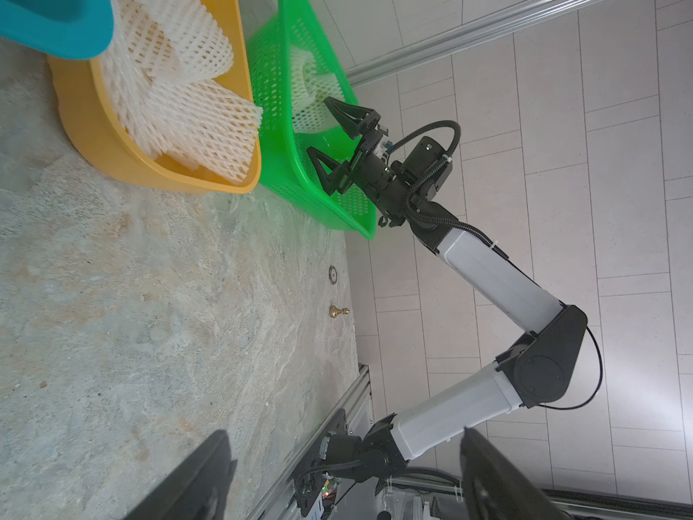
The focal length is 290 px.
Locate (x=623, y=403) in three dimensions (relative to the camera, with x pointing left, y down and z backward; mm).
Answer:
(-592, 286, -601)

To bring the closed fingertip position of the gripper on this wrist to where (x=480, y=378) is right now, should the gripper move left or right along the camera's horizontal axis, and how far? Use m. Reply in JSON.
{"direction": "right", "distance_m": 0.201}

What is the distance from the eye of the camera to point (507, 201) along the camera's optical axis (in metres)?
0.670

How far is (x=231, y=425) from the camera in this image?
1.065 feet

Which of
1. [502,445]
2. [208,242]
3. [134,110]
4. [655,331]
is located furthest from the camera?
[502,445]

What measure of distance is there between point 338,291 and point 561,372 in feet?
1.379

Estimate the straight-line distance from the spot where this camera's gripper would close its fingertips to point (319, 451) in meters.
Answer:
0.460

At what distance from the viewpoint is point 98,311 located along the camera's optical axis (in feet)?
0.713

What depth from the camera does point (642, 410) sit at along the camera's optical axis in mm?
589

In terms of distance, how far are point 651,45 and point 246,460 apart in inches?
37.51

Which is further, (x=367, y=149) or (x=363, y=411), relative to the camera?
(x=363, y=411)

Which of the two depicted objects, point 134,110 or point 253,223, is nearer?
point 134,110

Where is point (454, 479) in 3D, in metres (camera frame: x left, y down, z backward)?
(-0.285, 0.542, -0.739)

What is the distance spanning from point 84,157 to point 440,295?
68.5 centimetres

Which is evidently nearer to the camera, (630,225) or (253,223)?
(253,223)

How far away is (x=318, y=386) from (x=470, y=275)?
0.320 meters

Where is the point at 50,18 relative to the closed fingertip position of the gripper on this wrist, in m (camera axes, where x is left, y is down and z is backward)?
(0.127, -0.152, -0.037)

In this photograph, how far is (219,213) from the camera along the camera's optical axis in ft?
1.129

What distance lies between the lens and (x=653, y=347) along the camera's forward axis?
1.903 feet

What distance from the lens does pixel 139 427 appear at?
232 mm

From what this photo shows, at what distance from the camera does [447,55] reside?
697 millimetres

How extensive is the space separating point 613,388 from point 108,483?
2.807 feet

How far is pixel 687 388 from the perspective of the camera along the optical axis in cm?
56.2

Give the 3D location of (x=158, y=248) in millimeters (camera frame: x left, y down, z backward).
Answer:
(172, -9, -268)

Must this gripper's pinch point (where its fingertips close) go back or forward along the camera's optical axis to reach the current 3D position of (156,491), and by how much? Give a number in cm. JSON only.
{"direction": "back", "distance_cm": 2.7}

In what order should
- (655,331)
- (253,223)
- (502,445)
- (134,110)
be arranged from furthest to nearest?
(502,445)
(655,331)
(253,223)
(134,110)

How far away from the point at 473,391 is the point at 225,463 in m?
0.425
